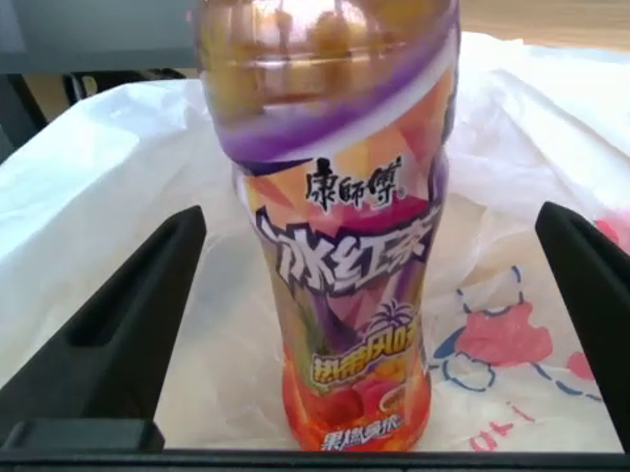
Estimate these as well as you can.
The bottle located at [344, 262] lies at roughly 11.0 cm from the camera.
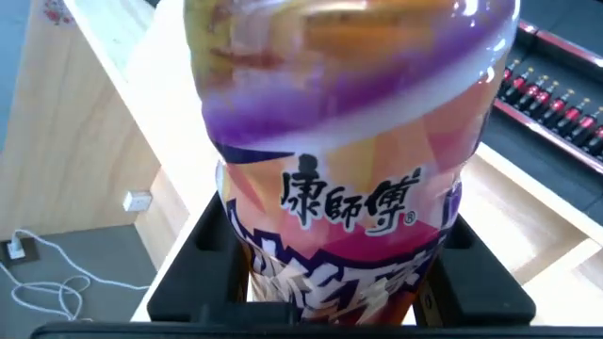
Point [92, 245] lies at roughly 122.4 cm from the camera.
